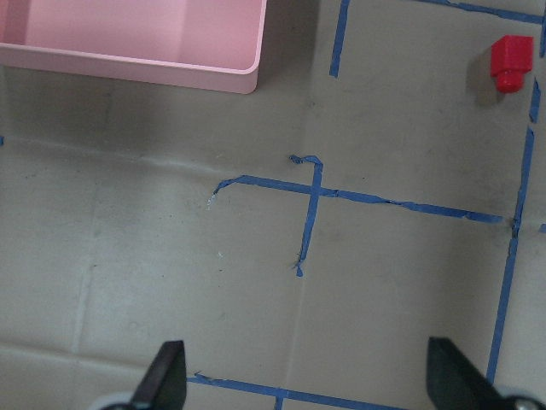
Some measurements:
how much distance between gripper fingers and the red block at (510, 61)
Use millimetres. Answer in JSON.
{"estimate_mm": 421}
